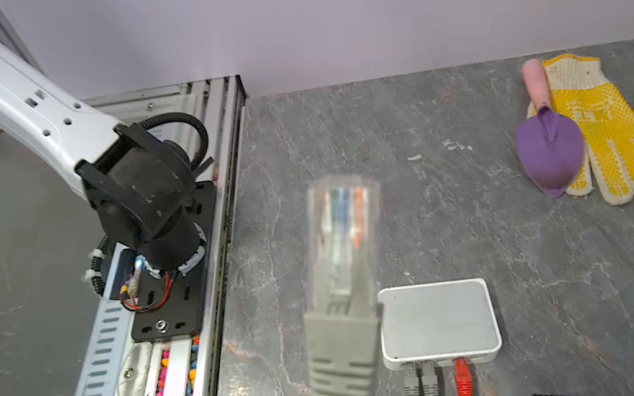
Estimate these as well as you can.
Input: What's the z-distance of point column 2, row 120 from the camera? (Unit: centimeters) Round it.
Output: 38 cm
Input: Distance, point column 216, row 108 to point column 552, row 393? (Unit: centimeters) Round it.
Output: 55 cm
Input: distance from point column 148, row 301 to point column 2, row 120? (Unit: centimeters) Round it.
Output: 20 cm
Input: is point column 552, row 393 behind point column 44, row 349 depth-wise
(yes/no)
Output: no
